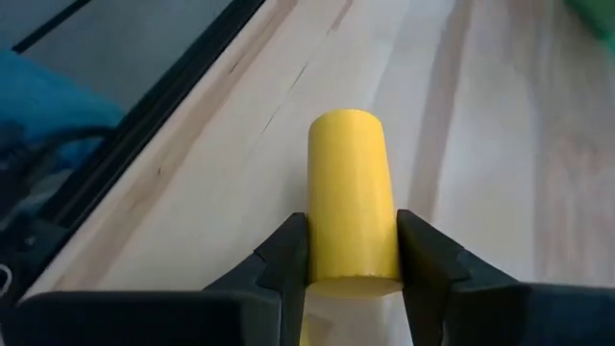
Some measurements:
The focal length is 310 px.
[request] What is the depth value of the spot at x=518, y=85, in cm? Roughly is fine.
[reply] 19
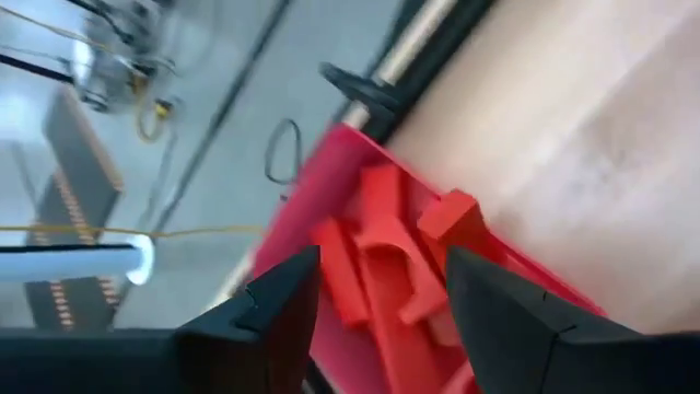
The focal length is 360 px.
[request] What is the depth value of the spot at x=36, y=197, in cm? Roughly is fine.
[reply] 304
